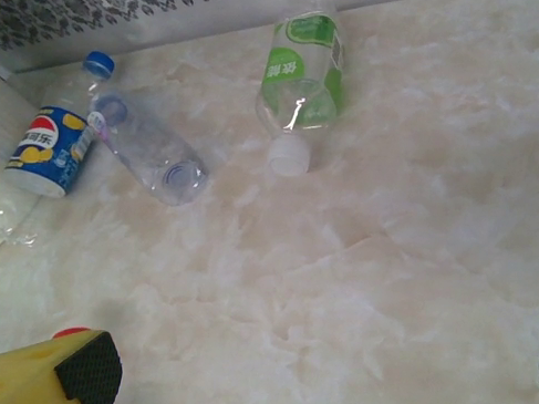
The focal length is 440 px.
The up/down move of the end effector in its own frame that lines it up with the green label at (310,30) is 3 centimeters up.
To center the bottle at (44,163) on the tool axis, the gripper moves 28 centimeters to the left and 9 centimeters down.
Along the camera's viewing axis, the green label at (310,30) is 36 centimeters out.
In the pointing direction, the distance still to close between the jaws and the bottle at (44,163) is 32 centimeters.
